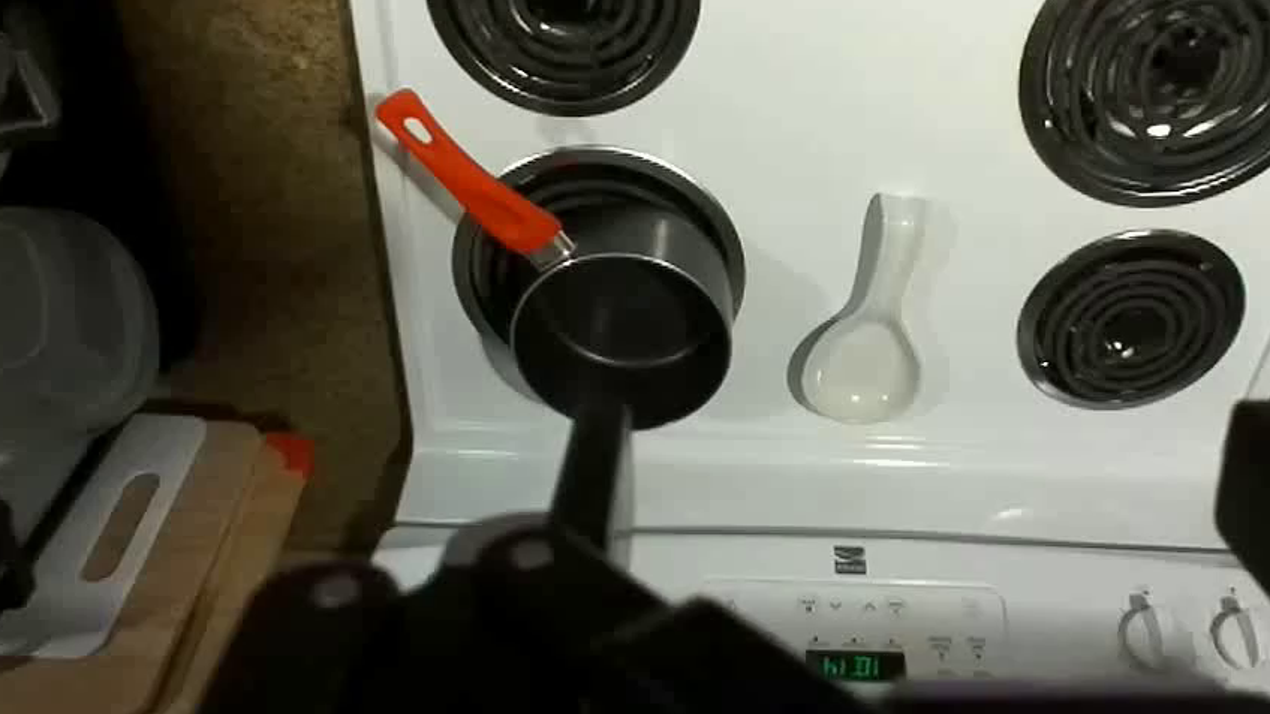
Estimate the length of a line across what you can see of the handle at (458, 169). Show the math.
True span ≈ 15.0 cm
Edges: (382, 101), (548, 250)
Apparent span = √((548 − 382)² + (250 − 101)²) = 223 px
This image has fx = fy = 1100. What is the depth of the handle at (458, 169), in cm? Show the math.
Distance = focal length × true span / apparent span = 1100 × 15.0 / 223 = 74.0 cm
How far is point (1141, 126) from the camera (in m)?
0.813
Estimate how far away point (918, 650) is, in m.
0.852
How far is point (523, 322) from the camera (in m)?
0.818
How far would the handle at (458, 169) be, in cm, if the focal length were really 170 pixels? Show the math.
Distance = focal length × true span / apparent span = 170 × 15.0 / 223 = 11.4 cm
